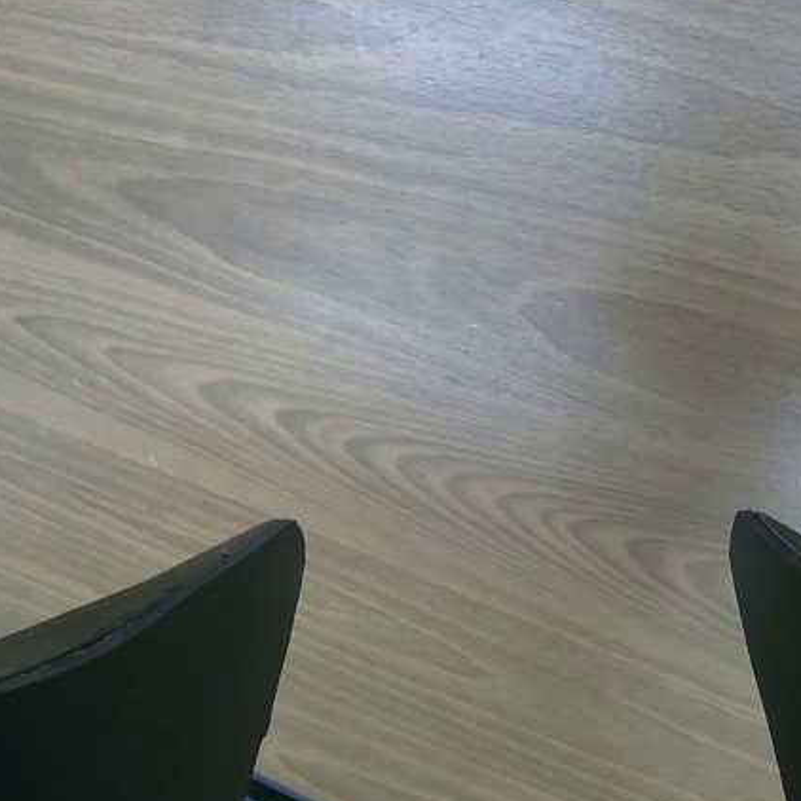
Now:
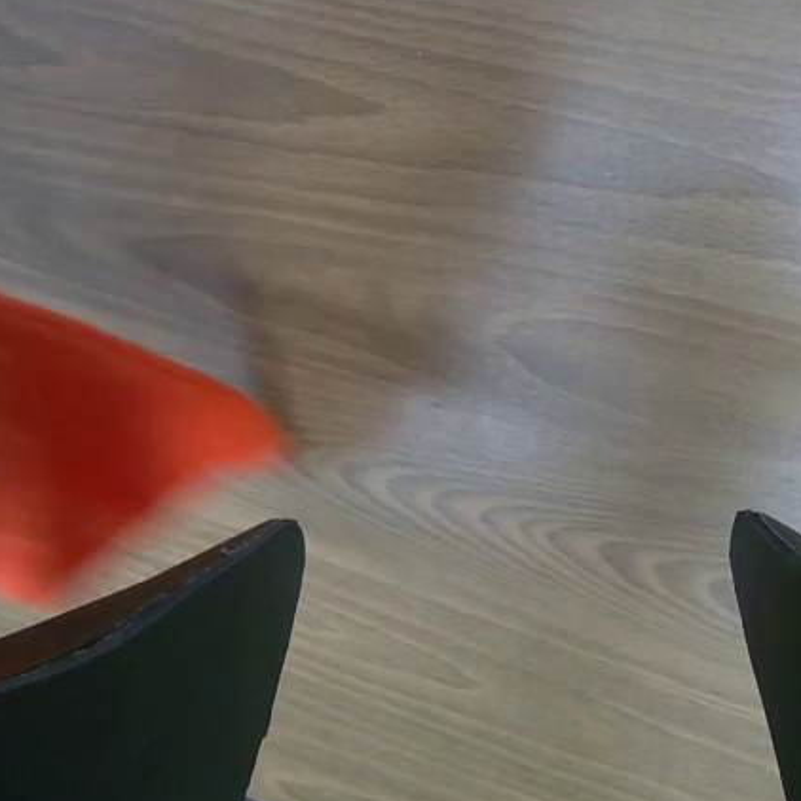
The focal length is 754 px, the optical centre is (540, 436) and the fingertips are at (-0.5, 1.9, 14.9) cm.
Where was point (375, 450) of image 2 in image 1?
[385, 425]
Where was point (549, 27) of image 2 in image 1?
out of view
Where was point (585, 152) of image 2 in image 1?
[633, 98]
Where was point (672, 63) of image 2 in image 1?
out of view
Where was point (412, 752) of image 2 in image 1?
[418, 738]
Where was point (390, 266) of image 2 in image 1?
[404, 223]
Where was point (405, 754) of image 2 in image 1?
[410, 739]
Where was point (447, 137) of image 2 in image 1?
[472, 75]
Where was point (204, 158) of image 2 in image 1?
[197, 90]
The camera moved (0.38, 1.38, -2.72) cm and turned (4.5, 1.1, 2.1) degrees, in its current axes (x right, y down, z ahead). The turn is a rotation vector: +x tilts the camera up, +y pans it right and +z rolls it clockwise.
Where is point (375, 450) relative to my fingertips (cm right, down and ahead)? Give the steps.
Match in image 1: (385, 425)
Lens distortion: small
Corrected for the turn = (385, 425) rotated by (-4.5, -1.1, -2.1) degrees = (370, 490)
Disparity in y = 490 - 450 = 40 px
Pixels from centre = 490 - 436 = 54 px
Depth = (focal length · move down - pixels from centre · move ahead) / disparity = (754 · 1.38 - 54 · (-2.72)) / 40 = (1040.52 - (-146.88)) / 40 = 1187.4 / 40 = 29.7 cm
Right of the camera = (x - centre x) · depth / focal length = (375 - 540) · 29.7 / 754 = -6.5 cm
Down from the camera = (y - centre y) · depth / focal length = (450 - 436) · 29.7 / 754 = 0.6 cm
Offset = (right, down, depth) - fingertips = (-6.5, 0.6, 29.7) - (-0.5, 1.9, 14.9) = (-6.0, -1.3, 14.8) cm
Between the fingers? no
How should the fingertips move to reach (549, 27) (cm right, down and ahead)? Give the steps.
Match in image 1: out of view, so can't triangulate
Depth ≈ 23.5 cm
Right of the camera ≈ 0.3 cm
Down from the camera ≈ -12.9 cm
Offset = (right, down, depth) - fingertips = (0.3, -12.9, 23.5) - (-0.5, 1.9, 14.9) = (0.8, -14.8, 8.6) cm
Between the fingers? no
